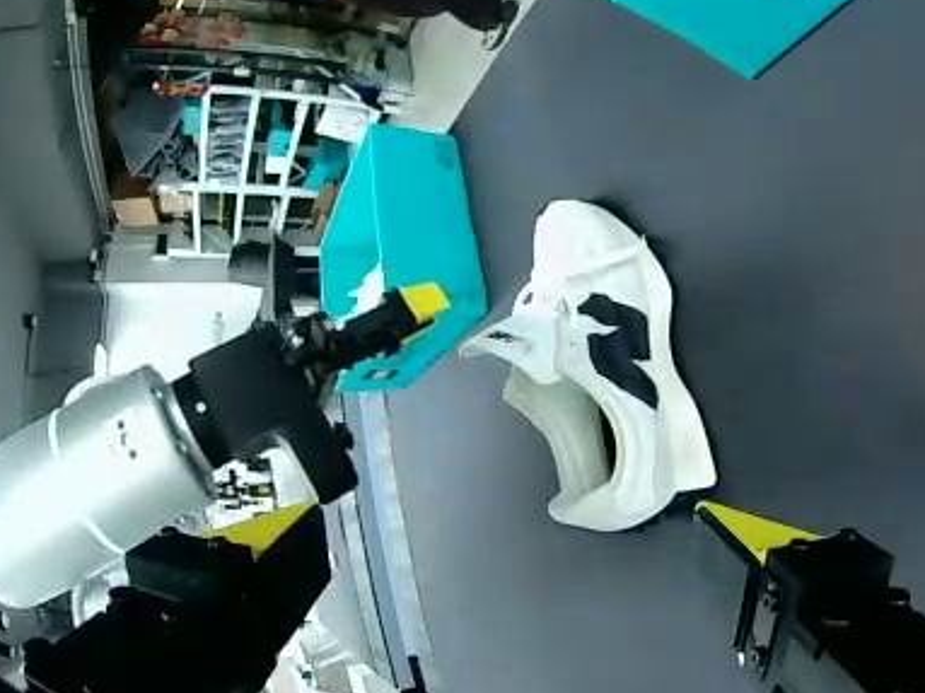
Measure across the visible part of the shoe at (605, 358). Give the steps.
True span ≈ 13.8 cm
Endpoints: (517, 408), (669, 323)
Apparent span = sqrt((669 - 517)^2 + (408 - 323)^2) = 174 px
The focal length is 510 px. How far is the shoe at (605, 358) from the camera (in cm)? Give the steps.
Distance = focal length * true span / apparent span = 510 * 13.8 / 174 = 40.4 cm
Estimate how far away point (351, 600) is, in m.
1.484
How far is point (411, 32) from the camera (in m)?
3.250
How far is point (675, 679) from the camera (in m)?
0.365
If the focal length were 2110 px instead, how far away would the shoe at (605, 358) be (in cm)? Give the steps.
Distance = focal length * true span / apparent span = 2110 * 13.8 / 174 = 167.3 cm
